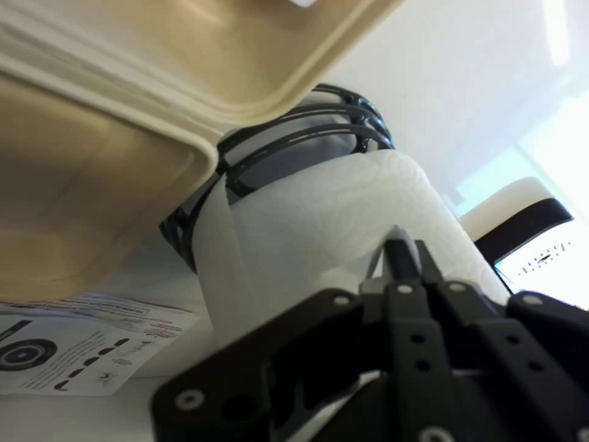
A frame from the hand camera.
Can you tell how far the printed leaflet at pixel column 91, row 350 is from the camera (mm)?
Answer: 373
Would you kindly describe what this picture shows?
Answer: A black gripper reaches towards a white paper roll in a dark wire-like holder, with a tan plastic container, a printed paper and a white container with a dark band and a label around it on a pale surface.
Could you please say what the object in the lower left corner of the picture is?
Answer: It is a printed sheet of paper with a dark round picture on it.
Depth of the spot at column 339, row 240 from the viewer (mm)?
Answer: 212
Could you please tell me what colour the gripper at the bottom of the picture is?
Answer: The gripper is black.
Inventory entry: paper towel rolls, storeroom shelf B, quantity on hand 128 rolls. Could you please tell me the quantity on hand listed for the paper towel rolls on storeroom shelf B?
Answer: 128 rolls
